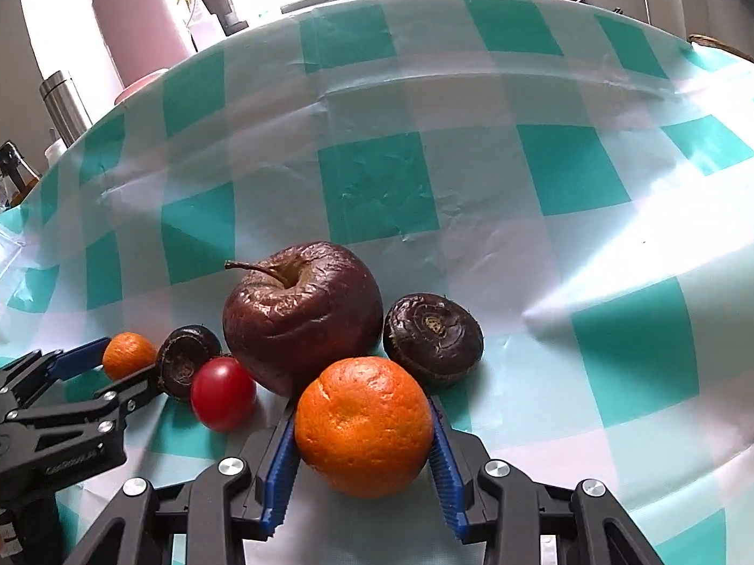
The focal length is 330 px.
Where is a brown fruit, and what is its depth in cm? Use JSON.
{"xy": [303, 309], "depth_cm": 10.9}
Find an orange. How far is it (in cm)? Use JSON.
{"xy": [363, 418], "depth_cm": 9.0}
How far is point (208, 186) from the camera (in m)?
0.181
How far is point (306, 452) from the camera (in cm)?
9.3
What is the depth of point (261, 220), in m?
0.175
